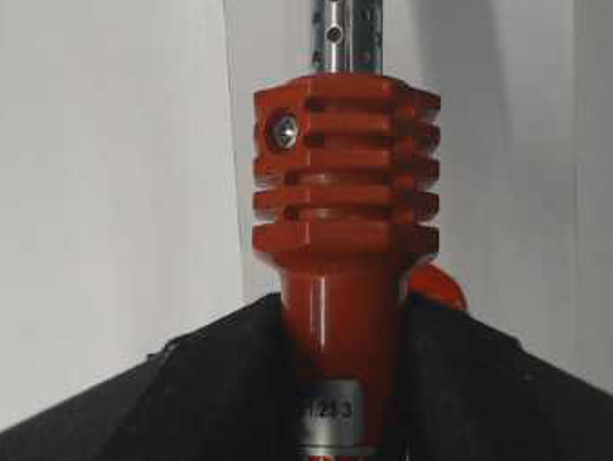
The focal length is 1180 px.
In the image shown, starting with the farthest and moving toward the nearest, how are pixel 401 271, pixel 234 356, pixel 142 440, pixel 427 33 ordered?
1. pixel 427 33
2. pixel 401 271
3. pixel 234 356
4. pixel 142 440

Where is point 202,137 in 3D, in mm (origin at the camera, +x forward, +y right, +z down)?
(205, -18, -16)

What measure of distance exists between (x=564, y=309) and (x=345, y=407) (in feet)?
0.209

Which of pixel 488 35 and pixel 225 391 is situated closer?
pixel 225 391

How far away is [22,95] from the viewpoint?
0.675ft

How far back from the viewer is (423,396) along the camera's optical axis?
0.125 metres

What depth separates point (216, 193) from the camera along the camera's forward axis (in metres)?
0.206

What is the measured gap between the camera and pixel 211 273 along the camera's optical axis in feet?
0.683

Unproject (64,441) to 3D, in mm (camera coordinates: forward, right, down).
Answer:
(91, -19, 16)

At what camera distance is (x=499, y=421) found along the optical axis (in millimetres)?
95

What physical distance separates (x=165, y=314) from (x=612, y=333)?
0.260 ft

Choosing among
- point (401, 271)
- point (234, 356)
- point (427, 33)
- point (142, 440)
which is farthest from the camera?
point (427, 33)

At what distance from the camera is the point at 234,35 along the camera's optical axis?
19.5 cm

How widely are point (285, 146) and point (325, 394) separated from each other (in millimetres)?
32

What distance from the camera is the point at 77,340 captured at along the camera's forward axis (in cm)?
21.0

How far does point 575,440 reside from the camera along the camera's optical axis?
0.292ft

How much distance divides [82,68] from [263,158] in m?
0.065

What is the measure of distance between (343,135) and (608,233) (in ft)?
0.257

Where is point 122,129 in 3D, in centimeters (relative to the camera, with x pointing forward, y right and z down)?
(20.6, -3.2, -1.7)

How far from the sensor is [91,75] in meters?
0.205

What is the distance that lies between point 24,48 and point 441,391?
122 mm

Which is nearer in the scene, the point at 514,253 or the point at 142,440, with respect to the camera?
the point at 142,440

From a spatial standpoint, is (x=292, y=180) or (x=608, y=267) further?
(x=608, y=267)
